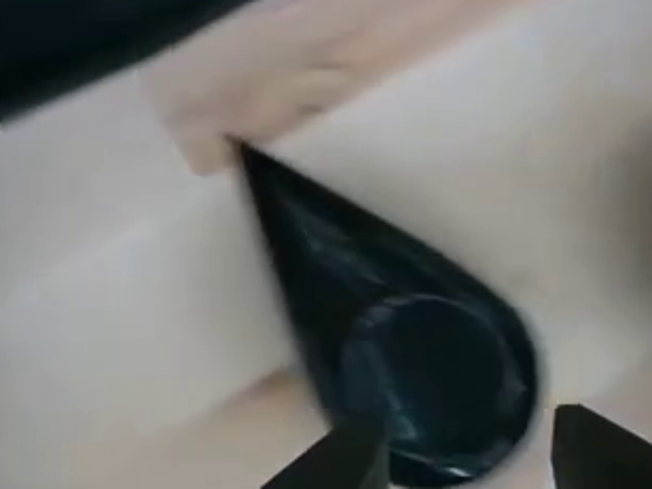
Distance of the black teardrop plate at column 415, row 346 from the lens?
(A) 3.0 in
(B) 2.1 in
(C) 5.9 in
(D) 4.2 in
(C)
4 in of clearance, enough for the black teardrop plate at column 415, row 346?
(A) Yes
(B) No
(A)
